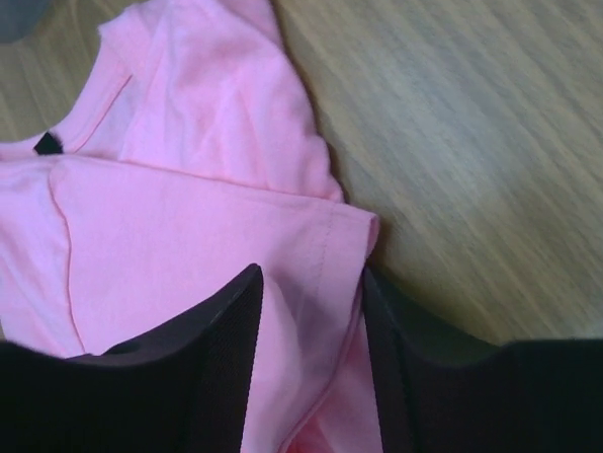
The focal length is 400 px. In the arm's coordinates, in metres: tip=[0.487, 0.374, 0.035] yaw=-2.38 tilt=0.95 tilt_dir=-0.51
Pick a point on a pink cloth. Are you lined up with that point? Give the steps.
Pink cloth: pixel (189, 176)
Going straight down, the gripper lands at: (315, 271)
Error right in the picture ≈ -0.059 m
Error up in the picture ≈ 0.040 m
Picture right, in the arm's axes = (cos(yaw), sin(yaw)) = (cos(-2.38), sin(-2.38)) = (-0.724, -0.690)
Picture up, in the arm's axes = (-sin(yaw), cos(yaw)) = (0.690, -0.724)
Move = error right × picture right + error up × picture up = -0.059 × (-0.724, -0.690) + 0.040 × (0.690, -0.724) = (0.070, 0.012) m
Goal = tip + move = (0.487, 0.374) + (0.070, 0.012) = (0.557, 0.386) m
Length of the move = √(0.070² + 0.012²) = 0.071 m
Lined up (within 0.02 m)? 0.071 ≥ 0.02, so no
